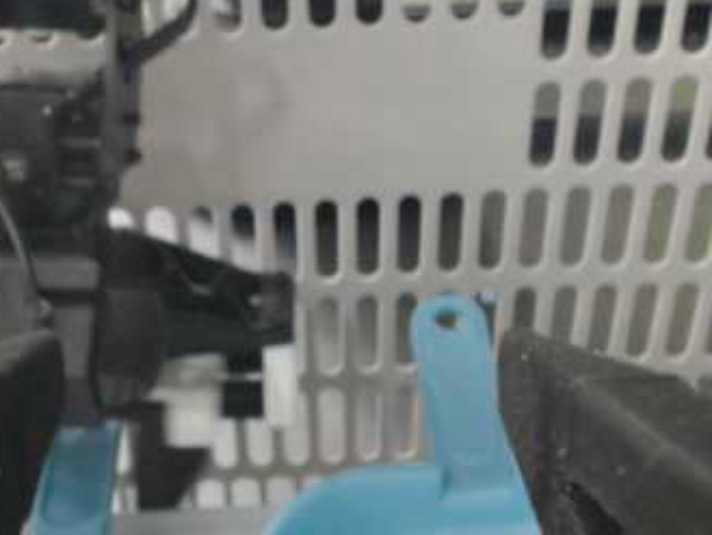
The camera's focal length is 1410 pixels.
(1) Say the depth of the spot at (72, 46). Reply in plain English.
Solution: The range from the camera to the spot at (72, 46) is 45.3 cm.
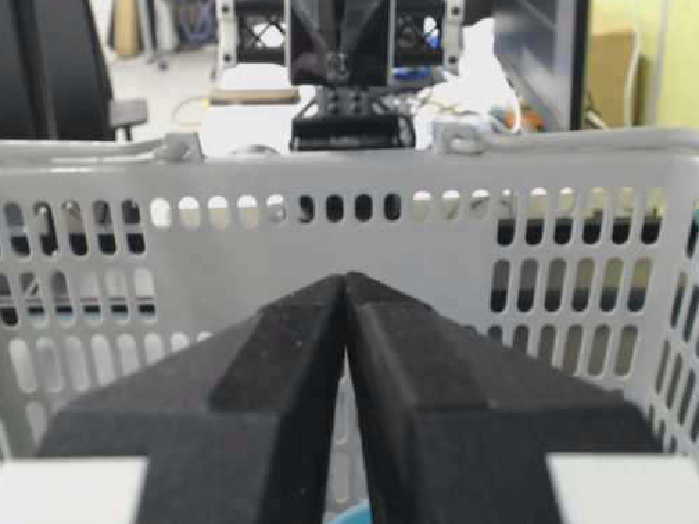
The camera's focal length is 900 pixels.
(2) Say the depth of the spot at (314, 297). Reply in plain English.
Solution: The range from the camera to the spot at (314, 297) is 13.7 cm.
